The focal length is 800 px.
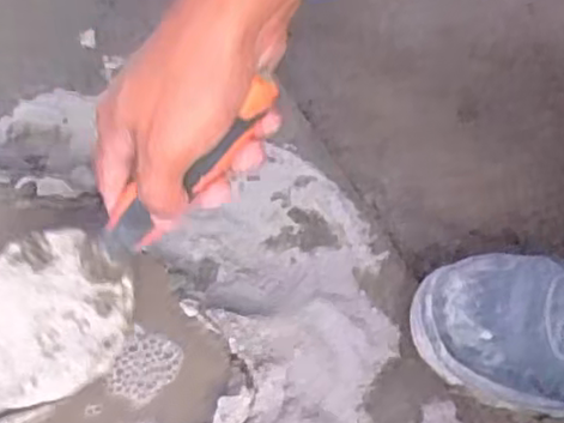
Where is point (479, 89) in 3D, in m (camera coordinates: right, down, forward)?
(0.182, -0.112, 0.728)

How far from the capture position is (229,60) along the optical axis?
34.3 centimetres

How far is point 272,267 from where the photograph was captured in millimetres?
597

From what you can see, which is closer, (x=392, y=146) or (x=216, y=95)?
(x=216, y=95)

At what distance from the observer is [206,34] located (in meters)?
0.338

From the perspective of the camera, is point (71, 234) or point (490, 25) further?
point (490, 25)

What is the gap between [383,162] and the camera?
67.7cm

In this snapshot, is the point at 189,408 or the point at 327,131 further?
the point at 327,131

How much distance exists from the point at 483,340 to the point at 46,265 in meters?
0.274

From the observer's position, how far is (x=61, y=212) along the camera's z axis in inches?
22.63

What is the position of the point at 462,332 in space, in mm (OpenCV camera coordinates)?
(116, 78, 511)

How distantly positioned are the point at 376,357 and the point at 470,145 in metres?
0.230

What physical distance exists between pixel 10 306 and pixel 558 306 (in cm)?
34.1

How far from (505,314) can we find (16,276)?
30.3 cm

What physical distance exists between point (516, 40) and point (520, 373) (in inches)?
14.94

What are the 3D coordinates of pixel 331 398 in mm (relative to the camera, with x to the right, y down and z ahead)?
(34, 128, 545)

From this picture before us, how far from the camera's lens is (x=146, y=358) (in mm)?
505

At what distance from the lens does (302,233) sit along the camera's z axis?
627 mm

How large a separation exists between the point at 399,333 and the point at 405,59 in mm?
311

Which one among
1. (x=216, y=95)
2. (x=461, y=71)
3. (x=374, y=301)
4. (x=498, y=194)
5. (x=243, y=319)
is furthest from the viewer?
(x=461, y=71)

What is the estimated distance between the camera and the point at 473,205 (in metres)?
0.649

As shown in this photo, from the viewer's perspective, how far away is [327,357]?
22.03 inches

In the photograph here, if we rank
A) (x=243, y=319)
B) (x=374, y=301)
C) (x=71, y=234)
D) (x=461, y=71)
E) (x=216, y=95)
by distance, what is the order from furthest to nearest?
(x=461, y=71), (x=374, y=301), (x=243, y=319), (x=71, y=234), (x=216, y=95)
